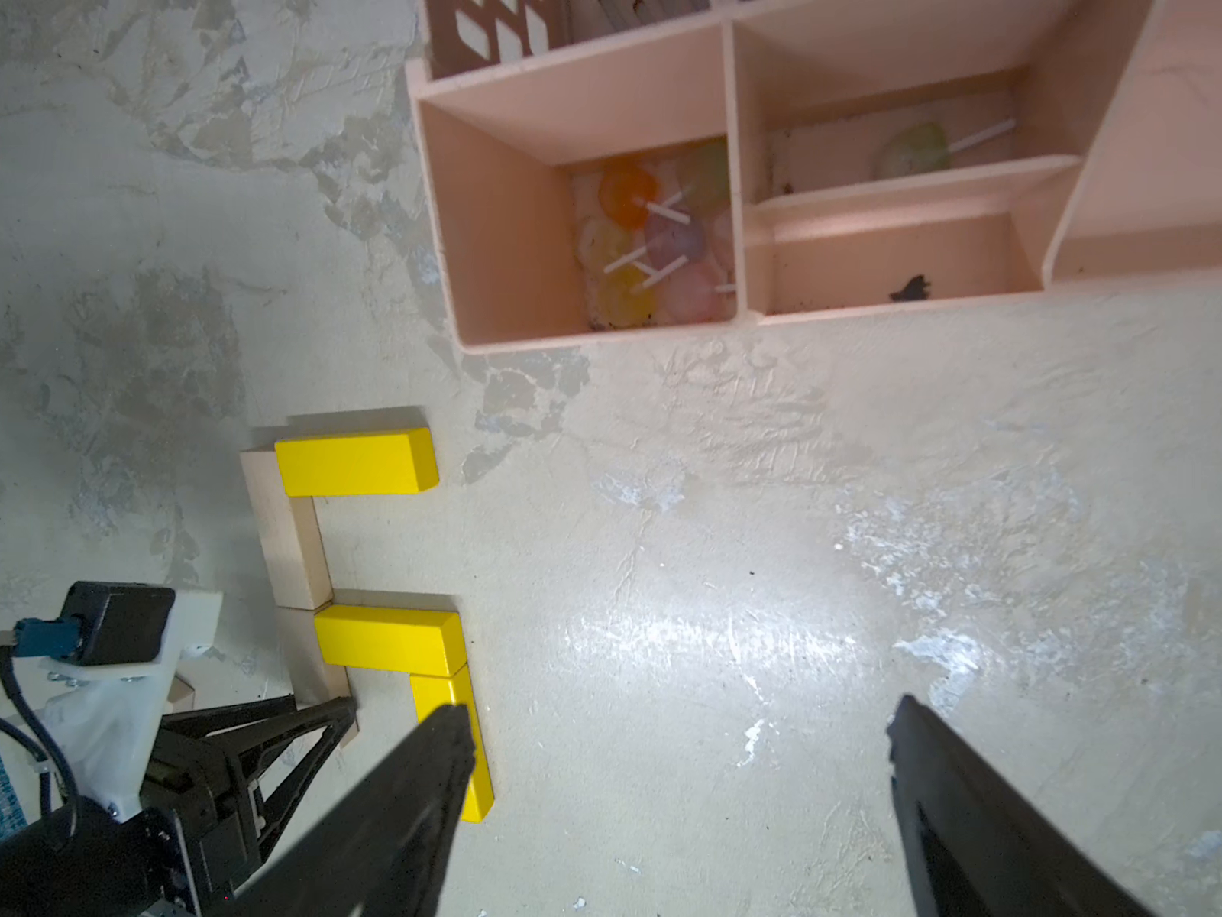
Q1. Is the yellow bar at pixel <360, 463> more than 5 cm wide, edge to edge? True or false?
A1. False

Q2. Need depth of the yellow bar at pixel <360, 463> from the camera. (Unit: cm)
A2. 27.1 cm or so.

